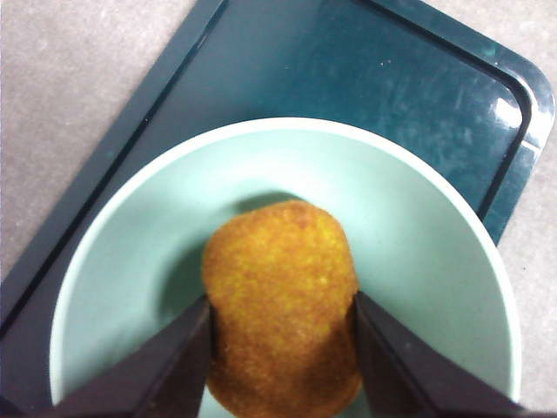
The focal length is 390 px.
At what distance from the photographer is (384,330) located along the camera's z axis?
95 millimetres

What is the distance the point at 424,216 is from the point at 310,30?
0.353 ft

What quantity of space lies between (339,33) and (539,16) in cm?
9.8

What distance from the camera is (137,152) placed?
17.0 cm

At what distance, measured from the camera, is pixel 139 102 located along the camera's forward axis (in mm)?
172

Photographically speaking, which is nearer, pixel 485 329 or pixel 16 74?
pixel 485 329

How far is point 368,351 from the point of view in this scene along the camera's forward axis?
10.2cm

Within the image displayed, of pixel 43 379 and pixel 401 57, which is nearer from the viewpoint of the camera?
pixel 43 379

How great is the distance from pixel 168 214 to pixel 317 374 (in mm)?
70

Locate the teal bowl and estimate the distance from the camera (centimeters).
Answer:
(436, 252), 12.4 centimeters

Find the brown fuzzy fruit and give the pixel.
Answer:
(283, 288)

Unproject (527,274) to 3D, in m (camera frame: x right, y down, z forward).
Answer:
(0.102, 0.028, 0.168)

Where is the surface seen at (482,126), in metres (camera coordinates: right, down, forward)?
(0.087, -0.037, 0.175)

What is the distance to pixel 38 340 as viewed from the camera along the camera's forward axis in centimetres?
15.4

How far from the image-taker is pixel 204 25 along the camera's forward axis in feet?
0.58

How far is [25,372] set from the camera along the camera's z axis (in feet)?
0.50

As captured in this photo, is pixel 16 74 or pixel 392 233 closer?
pixel 392 233

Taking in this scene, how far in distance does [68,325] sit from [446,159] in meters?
0.15

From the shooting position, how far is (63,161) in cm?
17.0
